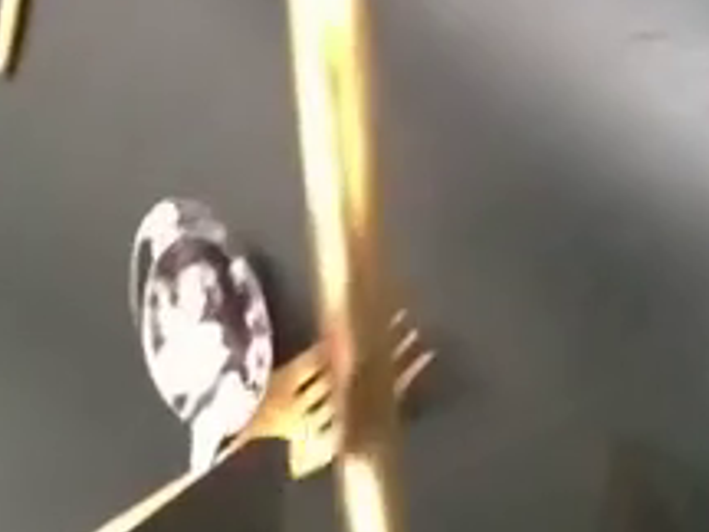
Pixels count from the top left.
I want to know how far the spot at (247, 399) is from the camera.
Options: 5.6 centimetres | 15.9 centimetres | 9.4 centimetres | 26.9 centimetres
26.9 centimetres
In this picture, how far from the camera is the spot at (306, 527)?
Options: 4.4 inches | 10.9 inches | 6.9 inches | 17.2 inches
10.9 inches
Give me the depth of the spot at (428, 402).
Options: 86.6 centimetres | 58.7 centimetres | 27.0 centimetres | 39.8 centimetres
27.0 centimetres
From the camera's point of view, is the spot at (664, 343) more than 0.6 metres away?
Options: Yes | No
No
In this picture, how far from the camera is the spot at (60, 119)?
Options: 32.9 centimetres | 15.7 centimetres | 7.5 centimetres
32.9 centimetres
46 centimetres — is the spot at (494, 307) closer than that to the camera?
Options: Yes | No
Yes
